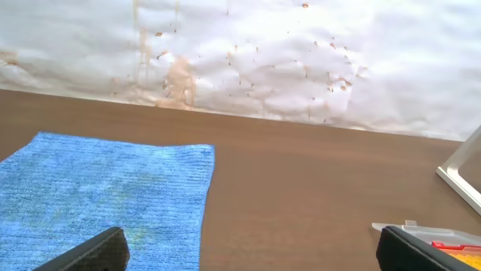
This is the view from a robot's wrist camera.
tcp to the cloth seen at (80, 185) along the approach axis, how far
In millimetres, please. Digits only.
204

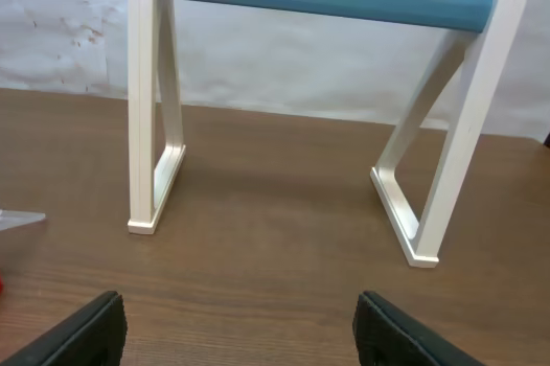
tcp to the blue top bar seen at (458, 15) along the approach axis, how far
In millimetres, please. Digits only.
225

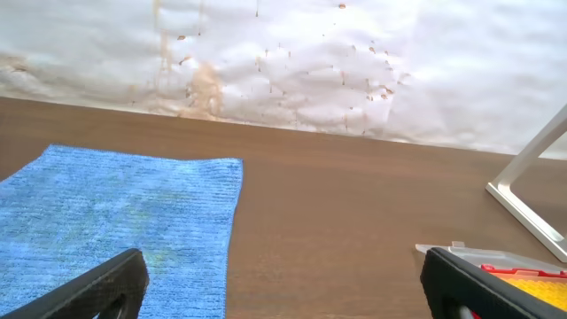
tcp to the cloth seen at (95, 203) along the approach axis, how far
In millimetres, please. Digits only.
204

